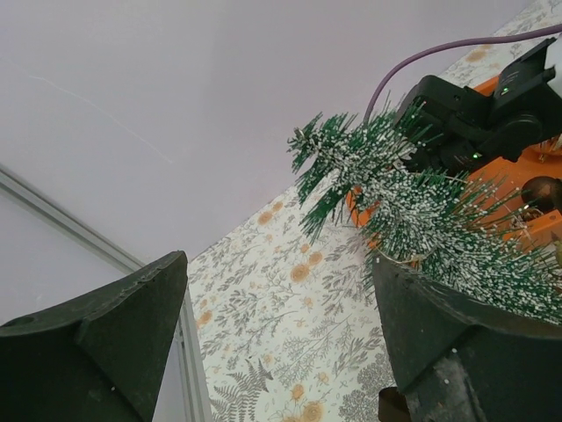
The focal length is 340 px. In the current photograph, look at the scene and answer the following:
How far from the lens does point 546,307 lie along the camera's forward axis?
0.154 m

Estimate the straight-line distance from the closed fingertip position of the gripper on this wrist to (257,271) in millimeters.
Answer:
574

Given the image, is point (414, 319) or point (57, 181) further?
point (57, 181)

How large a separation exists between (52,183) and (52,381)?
700 mm

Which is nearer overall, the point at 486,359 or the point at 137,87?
the point at 486,359

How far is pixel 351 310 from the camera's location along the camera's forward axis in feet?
1.793

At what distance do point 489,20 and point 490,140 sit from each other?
2.116ft

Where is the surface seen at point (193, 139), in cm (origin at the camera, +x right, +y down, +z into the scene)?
(-17.8, -15.1, 68.7)

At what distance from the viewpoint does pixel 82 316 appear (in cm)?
7.8

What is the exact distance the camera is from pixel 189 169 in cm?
71.8

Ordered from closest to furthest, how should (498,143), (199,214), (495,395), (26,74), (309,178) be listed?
(495,395) → (309,178) → (498,143) → (26,74) → (199,214)

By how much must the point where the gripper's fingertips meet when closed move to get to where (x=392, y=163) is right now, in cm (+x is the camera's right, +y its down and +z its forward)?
(5.1, -4.2, 0.2)

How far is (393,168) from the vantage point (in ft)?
0.503

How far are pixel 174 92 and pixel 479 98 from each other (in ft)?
1.636

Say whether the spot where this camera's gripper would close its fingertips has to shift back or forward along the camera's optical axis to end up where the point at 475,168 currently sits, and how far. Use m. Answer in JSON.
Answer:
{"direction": "forward", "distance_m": 0.229}

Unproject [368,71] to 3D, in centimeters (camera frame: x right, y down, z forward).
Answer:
(18.8, -31.1, 74.2)

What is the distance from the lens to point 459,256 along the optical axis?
155mm

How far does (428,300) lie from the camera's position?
91 mm

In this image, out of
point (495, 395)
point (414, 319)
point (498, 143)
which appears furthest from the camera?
point (498, 143)

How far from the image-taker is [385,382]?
0.455 metres

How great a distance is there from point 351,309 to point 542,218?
11.34 inches

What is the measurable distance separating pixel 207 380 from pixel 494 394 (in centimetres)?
62.6

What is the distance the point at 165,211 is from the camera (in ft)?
2.473

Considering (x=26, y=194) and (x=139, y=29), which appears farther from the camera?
(x=26, y=194)

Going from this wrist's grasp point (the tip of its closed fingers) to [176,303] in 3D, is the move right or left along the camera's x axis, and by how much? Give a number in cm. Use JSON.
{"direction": "left", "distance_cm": 4.0}

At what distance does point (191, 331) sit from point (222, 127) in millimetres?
423

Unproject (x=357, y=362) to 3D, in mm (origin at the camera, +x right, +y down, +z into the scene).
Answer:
(109, 213, 490)
